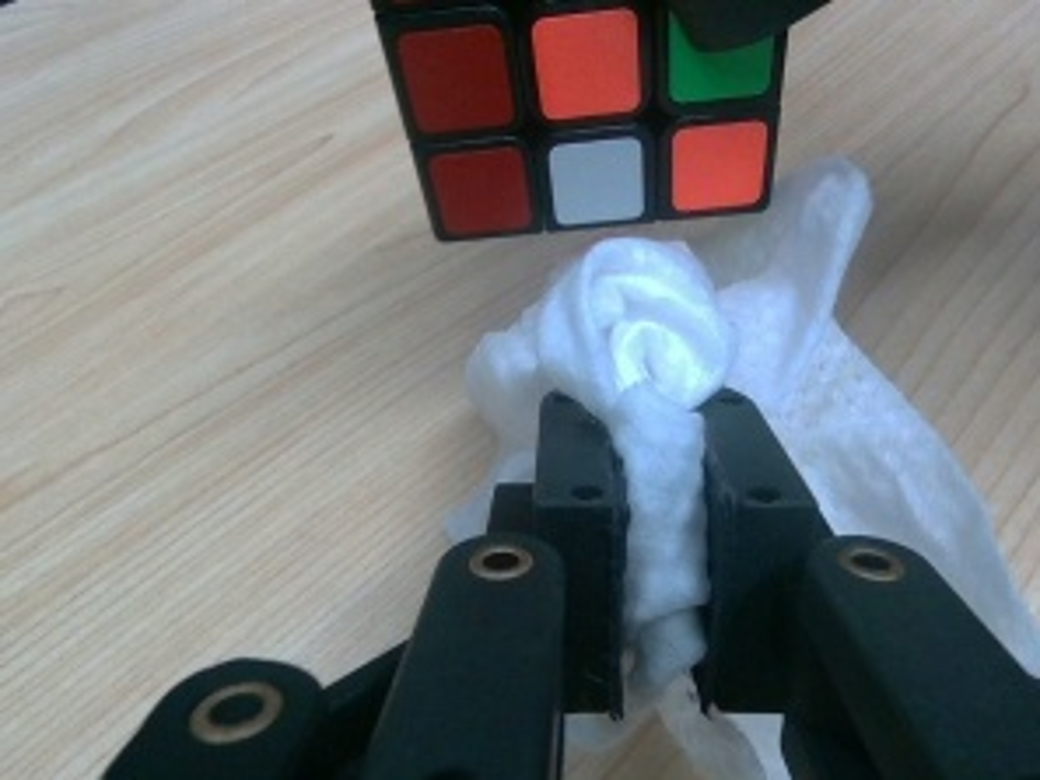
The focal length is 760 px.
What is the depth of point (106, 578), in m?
0.153
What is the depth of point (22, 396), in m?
0.184
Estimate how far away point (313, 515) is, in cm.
16.0
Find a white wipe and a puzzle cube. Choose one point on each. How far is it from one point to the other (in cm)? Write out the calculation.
White wipe: at (635, 341), depth ≈ 9.8 cm
Puzzle cube: at (590, 124), depth ≈ 11.2 cm
Offset in the image plane ≈ 3.4 cm
Depth offset = 11.2 - 9.8 = 1.4 cm
Straight-line distance = √(offset in the image plane² + depth offset²) = √(3.4² + 1.4²) = 3.7 cm
